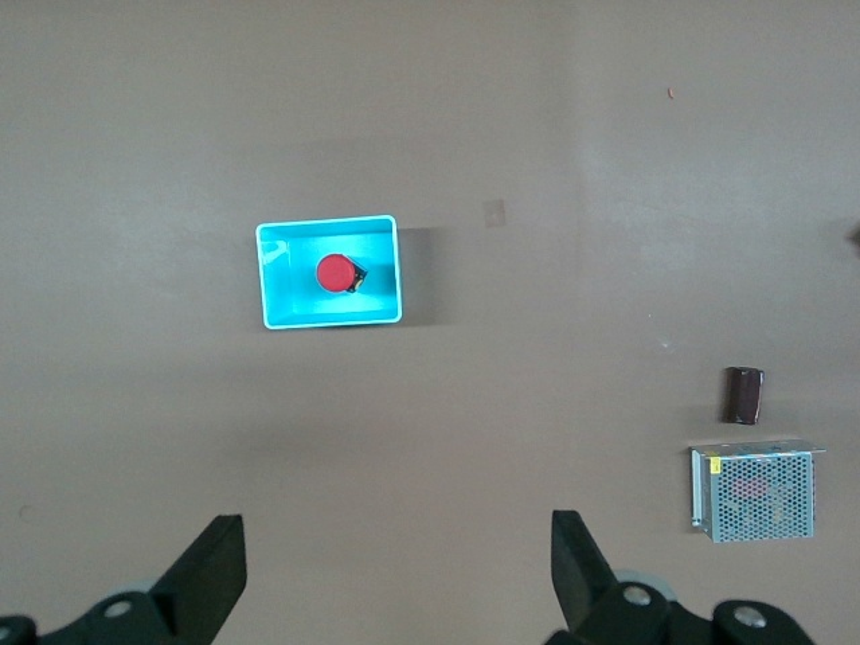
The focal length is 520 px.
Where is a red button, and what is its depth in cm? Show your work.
Location: (337, 273)
Endpoints: (325, 290), (350, 260)
Size in pixels = √((350 - 325)² + (290 - 260)²) = 39 px
Real size ≈ 3.9 cm
Depth = focal length × real size / size in pixels = 520 × 3.9 / 39 = 52.0 cm
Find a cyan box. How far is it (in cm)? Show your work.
Location: (276, 274)
Endpoints: (261, 278), (399, 268)
Size in pixels = √((399 - 261)² + (278 - 268)²) = 138 px
Real size ≈ 15.2 cm
Depth = focal length × real size / size in pixels = 520 × 15.2 / 138 = 57.3 cm
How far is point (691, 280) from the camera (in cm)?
58.5
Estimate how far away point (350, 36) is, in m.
0.57
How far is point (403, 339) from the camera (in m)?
0.61
